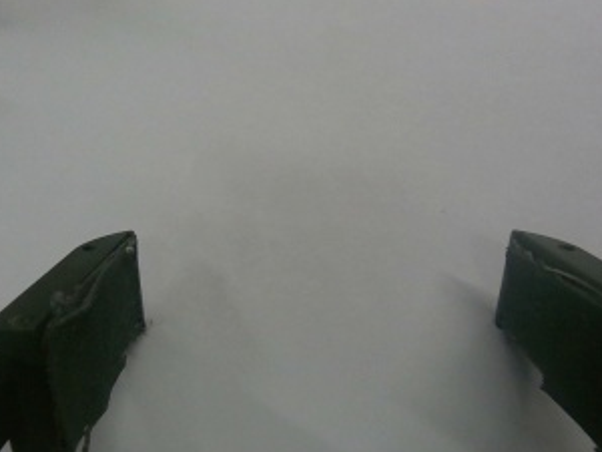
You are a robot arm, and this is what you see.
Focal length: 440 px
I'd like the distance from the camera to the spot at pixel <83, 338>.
6.4 centimeters
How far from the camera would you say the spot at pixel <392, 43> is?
17.2 centimeters
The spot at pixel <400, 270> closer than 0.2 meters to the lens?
yes
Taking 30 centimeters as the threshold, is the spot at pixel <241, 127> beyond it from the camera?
no
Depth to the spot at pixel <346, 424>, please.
8.9 centimeters
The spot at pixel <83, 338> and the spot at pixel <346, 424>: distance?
5.5 centimeters
